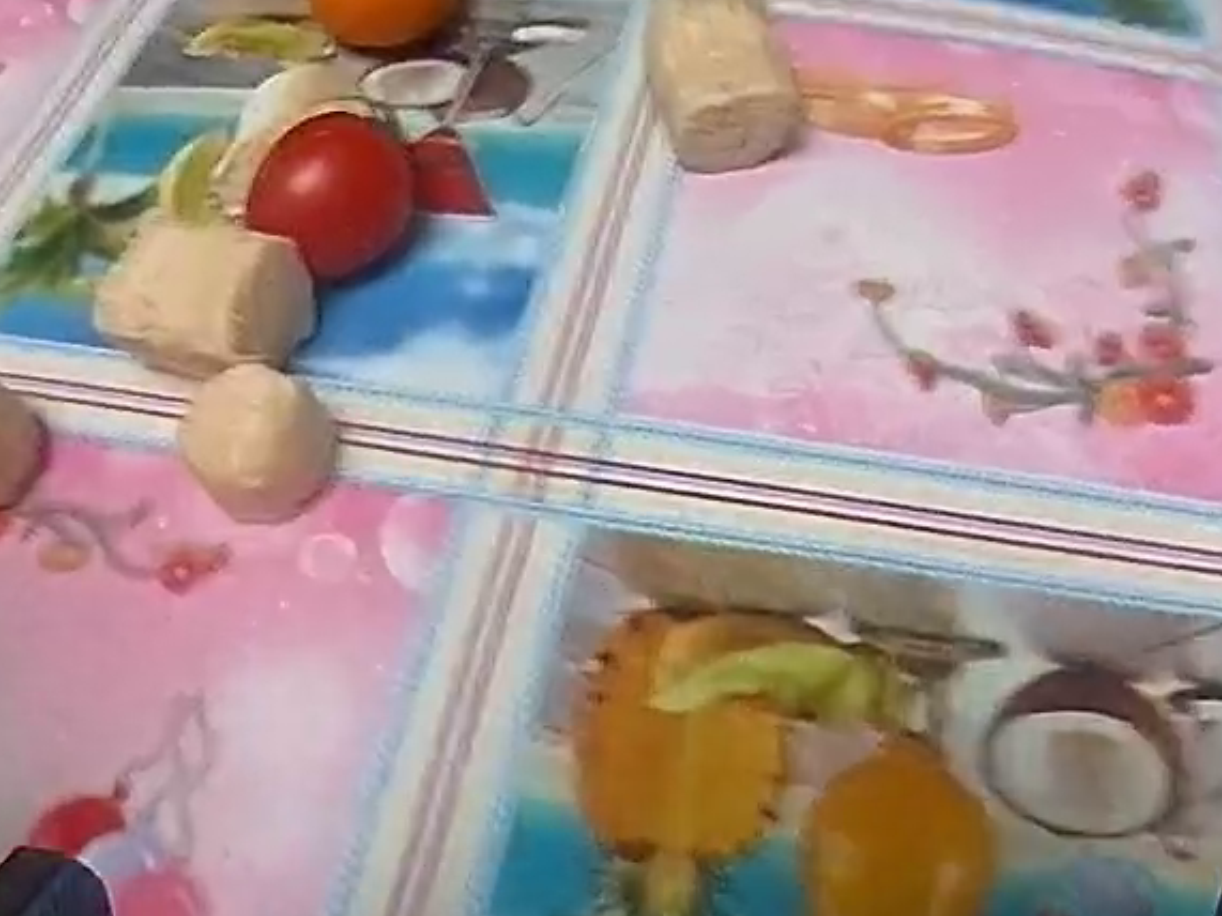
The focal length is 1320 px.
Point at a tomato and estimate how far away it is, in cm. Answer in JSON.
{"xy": [337, 182], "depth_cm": 23.3}
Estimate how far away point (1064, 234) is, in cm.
25.8
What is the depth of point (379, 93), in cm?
28.5
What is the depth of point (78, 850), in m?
0.18
